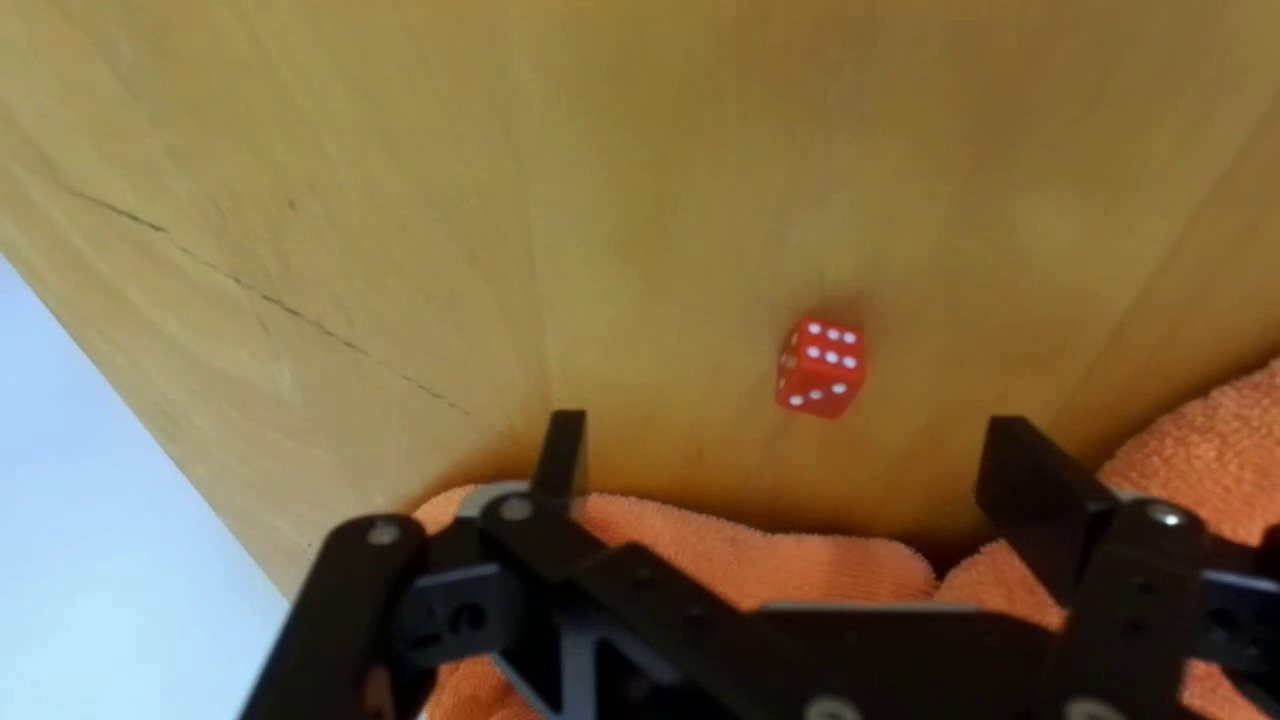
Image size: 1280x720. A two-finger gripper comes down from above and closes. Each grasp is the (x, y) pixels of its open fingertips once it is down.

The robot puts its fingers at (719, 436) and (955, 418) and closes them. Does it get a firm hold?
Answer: No

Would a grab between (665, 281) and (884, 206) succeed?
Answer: No

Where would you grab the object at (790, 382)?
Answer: [[734, 339], [904, 367]]

